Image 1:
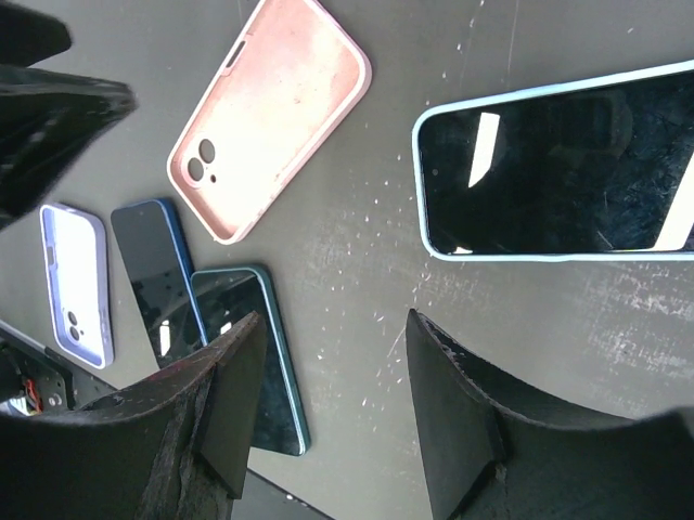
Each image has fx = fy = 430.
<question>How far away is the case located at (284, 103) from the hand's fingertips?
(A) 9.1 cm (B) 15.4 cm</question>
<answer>B</answer>
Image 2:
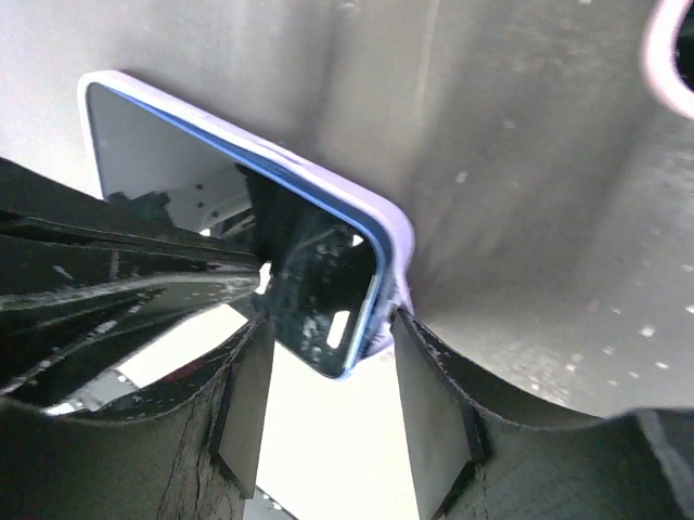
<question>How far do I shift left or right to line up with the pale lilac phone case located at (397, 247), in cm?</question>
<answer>Right by 1.9 cm.</answer>
